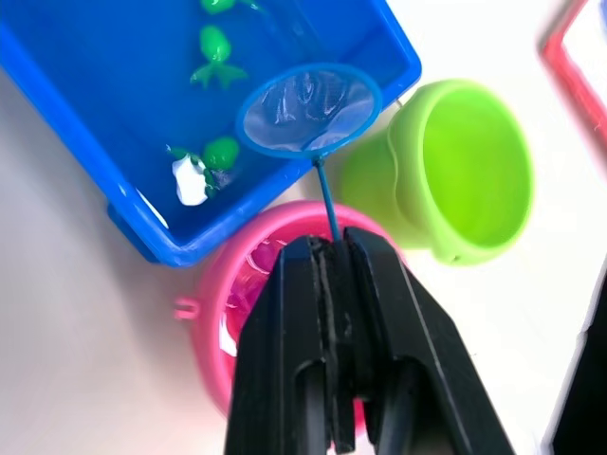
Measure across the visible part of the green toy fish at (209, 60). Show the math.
Real size ≈ 3.0 cm
Edge pixels: (200, 44), (224, 88)
Apparent size = √((224 − 200)² + (88 − 44)²) = 50 px
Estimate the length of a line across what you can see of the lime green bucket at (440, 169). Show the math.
Real size ≈ 10.8 cm
Edge pixels: (392, 121), (513, 242)
Apparent size = √((513 − 392)² + (242 − 121)²) = 171 px
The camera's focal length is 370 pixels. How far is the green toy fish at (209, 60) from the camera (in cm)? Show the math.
Distance = focal length × real size ÷ apparent size = 370 × 3.0 ÷ 50 = 22.2 cm
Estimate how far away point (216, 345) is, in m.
0.163
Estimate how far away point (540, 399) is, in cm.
36.4
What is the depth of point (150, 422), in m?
0.201
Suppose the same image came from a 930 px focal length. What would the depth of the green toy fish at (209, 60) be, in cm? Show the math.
Distance = focal length × real size ÷ apparent size = 930 × 3.0 ÷ 50 = 55.8 cm
